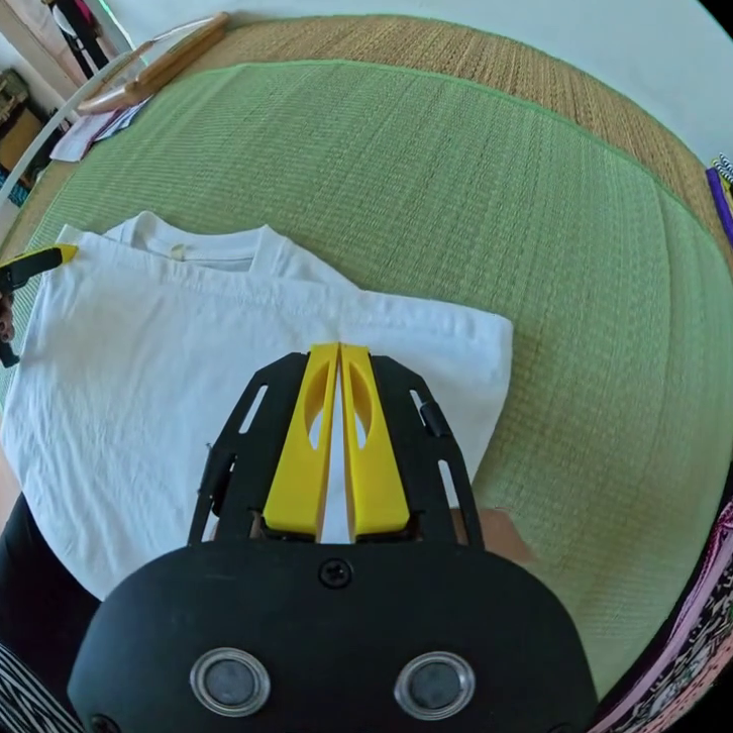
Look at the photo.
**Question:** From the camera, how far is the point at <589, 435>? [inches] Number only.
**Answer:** 9.9

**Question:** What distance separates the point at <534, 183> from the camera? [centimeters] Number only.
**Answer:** 29.2

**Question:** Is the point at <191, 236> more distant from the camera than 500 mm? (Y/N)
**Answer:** N

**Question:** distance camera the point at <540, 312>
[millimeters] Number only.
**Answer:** 271

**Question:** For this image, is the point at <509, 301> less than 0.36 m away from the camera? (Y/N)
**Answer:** Y

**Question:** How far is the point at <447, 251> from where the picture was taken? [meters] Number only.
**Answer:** 0.287

